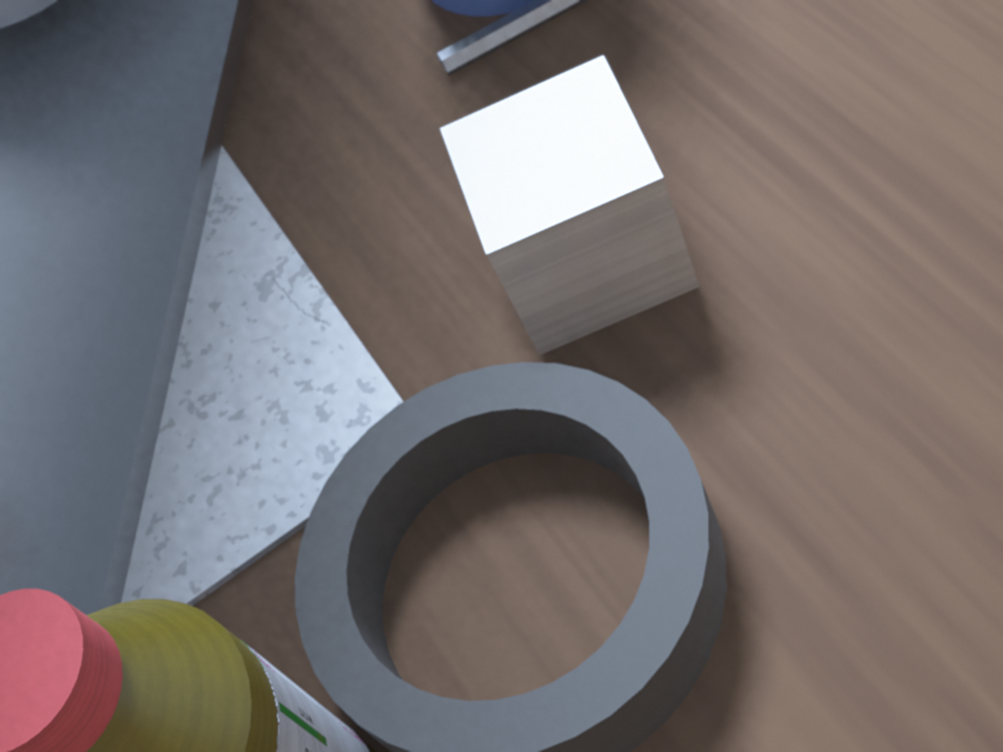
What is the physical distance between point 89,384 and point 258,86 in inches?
5.05

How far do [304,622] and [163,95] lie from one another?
8.71 inches

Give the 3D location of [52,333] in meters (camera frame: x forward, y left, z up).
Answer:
(0.437, 0.140, 0.013)

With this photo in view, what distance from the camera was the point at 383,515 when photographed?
362 millimetres

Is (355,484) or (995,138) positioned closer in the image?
(355,484)

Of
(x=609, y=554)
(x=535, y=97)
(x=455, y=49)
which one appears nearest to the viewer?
(x=609, y=554)

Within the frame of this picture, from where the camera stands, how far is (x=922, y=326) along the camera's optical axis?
1.176ft

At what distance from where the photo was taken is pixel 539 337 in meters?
0.384

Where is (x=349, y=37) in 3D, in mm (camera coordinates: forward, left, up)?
(486, 53, 117)

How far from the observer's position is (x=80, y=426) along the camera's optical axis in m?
0.413

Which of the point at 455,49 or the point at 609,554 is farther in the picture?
the point at 455,49

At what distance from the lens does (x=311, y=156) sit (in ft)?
1.510

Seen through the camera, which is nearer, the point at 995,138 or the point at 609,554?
the point at 609,554

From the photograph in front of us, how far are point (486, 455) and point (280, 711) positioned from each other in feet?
0.371

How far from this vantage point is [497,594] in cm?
35.5

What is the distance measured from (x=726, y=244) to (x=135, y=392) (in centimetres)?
17.7

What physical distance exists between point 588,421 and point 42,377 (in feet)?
0.596

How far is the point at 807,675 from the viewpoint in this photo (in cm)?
32.1

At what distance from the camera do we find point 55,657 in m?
0.239

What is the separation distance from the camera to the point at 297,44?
492 mm

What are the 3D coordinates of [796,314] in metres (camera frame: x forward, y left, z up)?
(0.372, -0.078, 0.016)

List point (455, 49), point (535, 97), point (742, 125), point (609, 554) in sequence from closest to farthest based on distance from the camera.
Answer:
point (609, 554)
point (535, 97)
point (742, 125)
point (455, 49)
